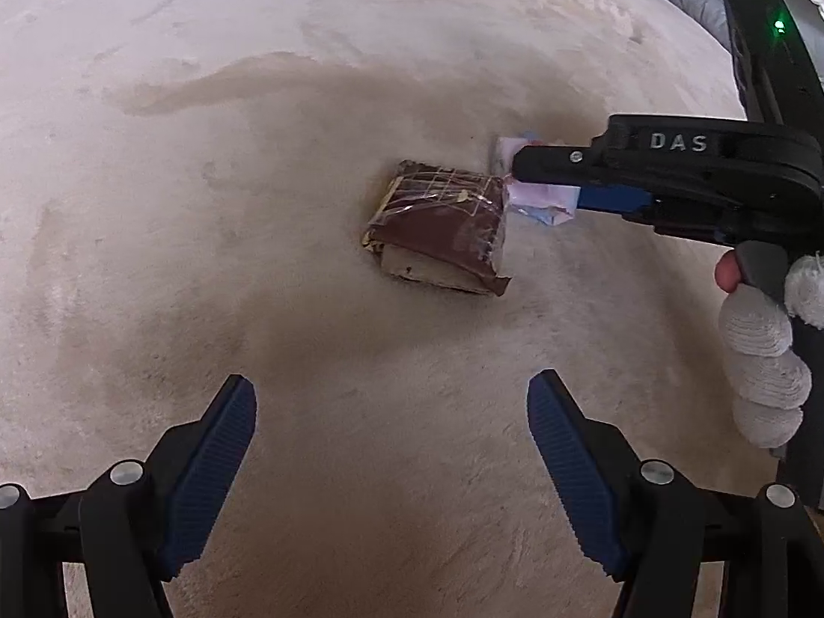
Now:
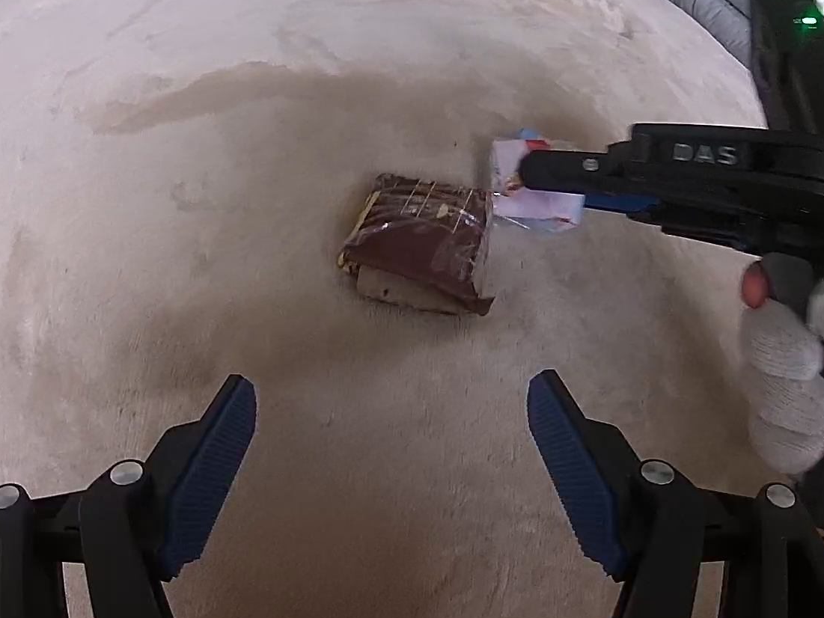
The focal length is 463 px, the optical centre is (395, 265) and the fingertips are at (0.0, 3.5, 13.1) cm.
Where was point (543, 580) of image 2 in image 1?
[556, 551]
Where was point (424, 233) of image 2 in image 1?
[445, 216]
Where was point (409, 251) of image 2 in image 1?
[431, 232]
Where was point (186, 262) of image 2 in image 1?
[215, 238]
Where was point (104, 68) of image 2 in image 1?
[132, 53]
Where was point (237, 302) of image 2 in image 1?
[264, 280]
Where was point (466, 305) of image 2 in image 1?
[485, 284]
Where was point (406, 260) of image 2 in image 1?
[428, 240]
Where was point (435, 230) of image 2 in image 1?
[455, 213]
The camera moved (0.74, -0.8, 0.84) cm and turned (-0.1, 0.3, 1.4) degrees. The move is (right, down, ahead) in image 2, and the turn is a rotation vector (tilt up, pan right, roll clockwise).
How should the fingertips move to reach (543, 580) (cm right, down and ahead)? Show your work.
Same point in image 1: (556, 551)
Lens distortion: too large to triangulate
Depth by eye: about 12.4 cm
Right of the camera: about 5.0 cm
Down from the camera: about 10.7 cm
From the fingertips = (right, down, depth) - fingertips = (5.0, 10.7, 12.4) - (0.0, 3.5, 13.1) = (5.0, 7.2, -0.7) cm
Would closing now pinch that exact spot? no
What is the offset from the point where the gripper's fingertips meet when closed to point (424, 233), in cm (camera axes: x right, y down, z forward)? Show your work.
Same point in image 1: (445, 216)
Lens distortion: small
Without the rotation = (445, 216) rotated by (0.1, -0.3, -1.4) degrees = (441, 214)
Disparity in y = 214 - 233 = -19 px
Pixels from centre = 214 - 265 = -51 px
Depth = (focal length * move down - pixels from centre * move ahead) / disparity = (463 * (-0.8) - (-51) * 0.84) / (-19) = (-370.4 - (-42.84)) / (-19) = -327.56 / (-19) = 17.2 cm
Right of the camera = (x - centre x) * depth / focal length = (424 - 395) * 17.2 / 463 = 1.1 cm
Down from the camera = (y - centre y) * depth / focal length = (233 - 265) * 17.2 / 463 = -1.2 cm
From the fingertips = (right, down, depth) - fingertips = (1.1, -1.2, 17.2) - (0.0, 3.5, 13.1) = (1.1, -4.7, 4.1) cm
Would closing now pinch that exact spot? no
